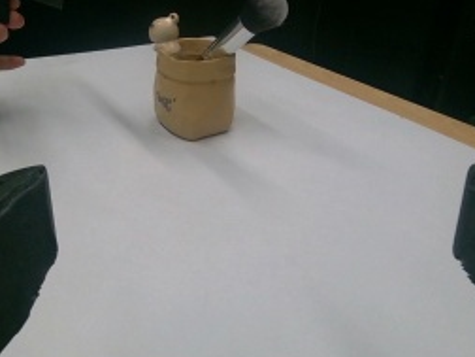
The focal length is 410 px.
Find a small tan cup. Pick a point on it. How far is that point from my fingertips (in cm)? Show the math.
Where the fingertips would meet: at (248, 175), depth ~ 11.2 cm
Small tan cup: at (195, 82), depth ~ 35.8 cm
Forward = object depth - fingertip depth = 35.8 - 11.2 = 24.6 cm
Right of the fingertips ~ -2.7 cm
Down from the fingertips ~ -6.6 cm
Straight-line distance = sqrt(forward**2 + right**2 + down**2) = sqrt(24.6**2 + (-2.7)**2 + (-6.6)**2) = 25.6 cm
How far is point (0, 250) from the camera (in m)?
0.068
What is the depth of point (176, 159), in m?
0.354
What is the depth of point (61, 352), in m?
0.193
